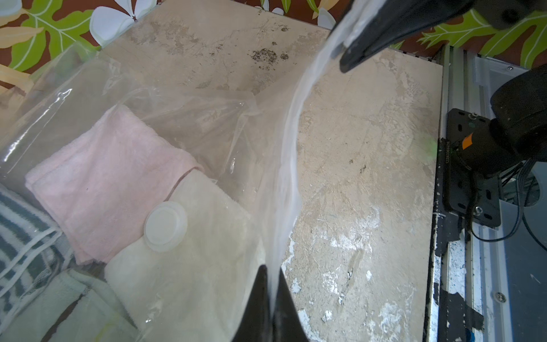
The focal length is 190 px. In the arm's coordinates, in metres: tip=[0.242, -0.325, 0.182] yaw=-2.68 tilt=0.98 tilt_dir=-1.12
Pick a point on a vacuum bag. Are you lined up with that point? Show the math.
Vacuum bag: at (177, 97)
Going straight down, the gripper lands at: (270, 279)
Gap right in the image ≈ -0.178 m
Gap up in the image ≈ 0.287 m
Image right, in the arm's axes = (cos(yaw), sin(yaw)) = (cos(-2.68), sin(-2.68)) = (-0.895, -0.445)
Image up, in the arm's axes = (-sin(yaw), cos(yaw)) = (0.445, -0.895)
Move = gap right × image right + gap up × image up = -0.178 × (-0.895, -0.445) + 0.287 × (0.445, -0.895) = (0.287, -0.178) m
New position = tip + move = (0.242, -0.325) + (0.287, -0.178) = (0.529, -0.503) m
Distance to move = √(0.287² + (-0.178)²) = 0.338 m
Lined up (within 0.02 m)? 0.338 ≥ 0.02, so no
